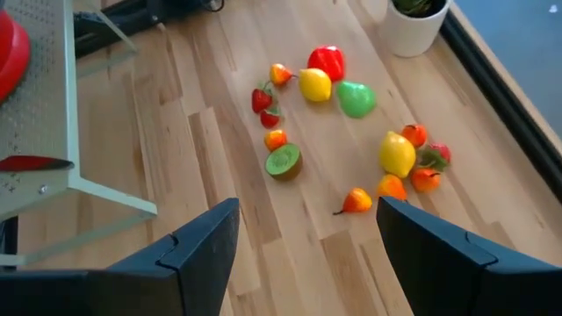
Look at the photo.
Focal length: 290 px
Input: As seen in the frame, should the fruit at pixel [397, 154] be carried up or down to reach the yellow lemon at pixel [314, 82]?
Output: up
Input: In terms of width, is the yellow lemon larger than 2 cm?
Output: yes
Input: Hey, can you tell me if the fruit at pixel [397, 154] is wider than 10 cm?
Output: no
